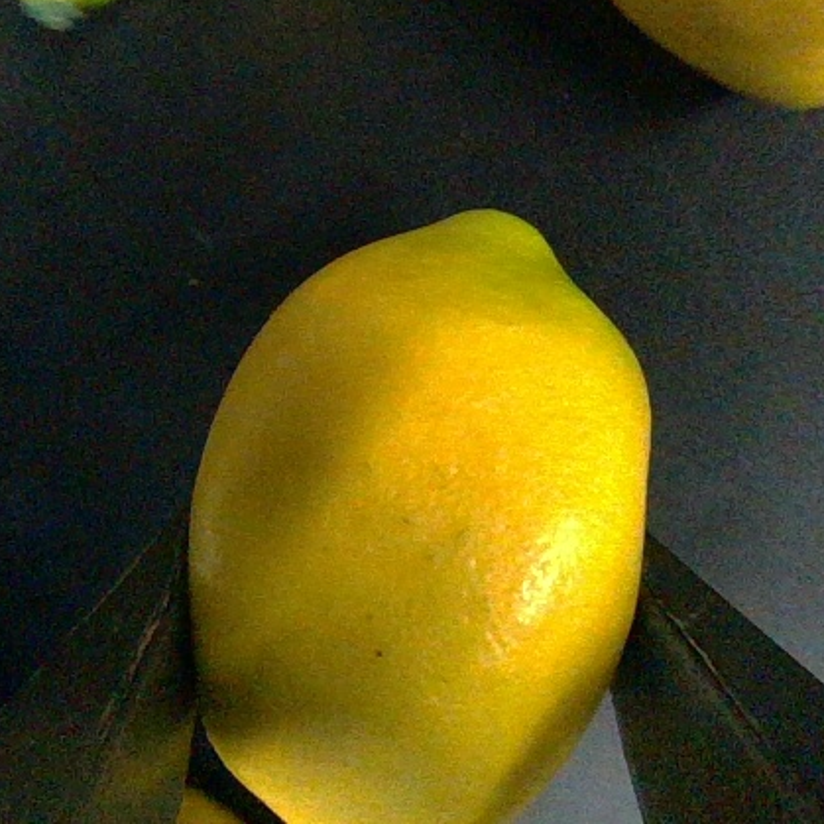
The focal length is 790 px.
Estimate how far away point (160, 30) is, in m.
0.175
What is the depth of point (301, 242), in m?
0.164
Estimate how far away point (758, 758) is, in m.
0.065
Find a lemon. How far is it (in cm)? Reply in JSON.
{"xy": [423, 510], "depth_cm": 7.0}
